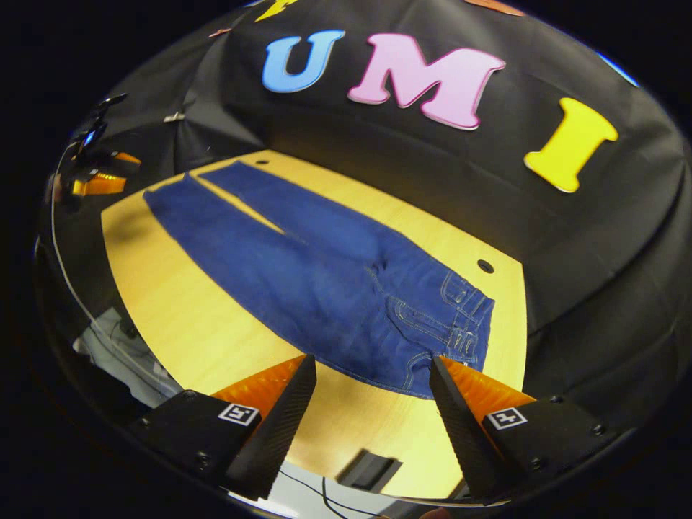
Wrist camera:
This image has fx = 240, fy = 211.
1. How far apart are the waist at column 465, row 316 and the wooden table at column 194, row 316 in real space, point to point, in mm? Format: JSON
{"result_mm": 464}
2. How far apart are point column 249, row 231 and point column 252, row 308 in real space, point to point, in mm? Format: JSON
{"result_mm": 217}
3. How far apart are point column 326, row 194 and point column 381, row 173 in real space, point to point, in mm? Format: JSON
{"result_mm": 178}
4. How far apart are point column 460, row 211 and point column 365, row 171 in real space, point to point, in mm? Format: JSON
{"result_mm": 314}
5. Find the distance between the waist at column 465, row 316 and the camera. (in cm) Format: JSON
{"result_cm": 37.7}
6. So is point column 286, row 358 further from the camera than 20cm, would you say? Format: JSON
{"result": true}
